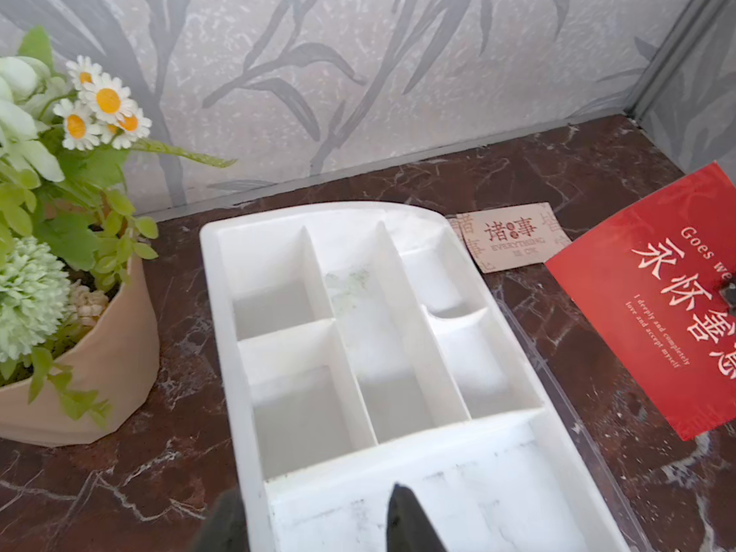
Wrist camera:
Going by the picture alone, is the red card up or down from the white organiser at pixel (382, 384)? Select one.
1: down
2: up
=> 2
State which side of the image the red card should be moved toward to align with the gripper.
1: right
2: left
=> 2
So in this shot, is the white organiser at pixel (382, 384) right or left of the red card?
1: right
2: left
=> 2
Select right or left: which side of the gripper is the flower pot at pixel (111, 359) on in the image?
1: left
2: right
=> 1
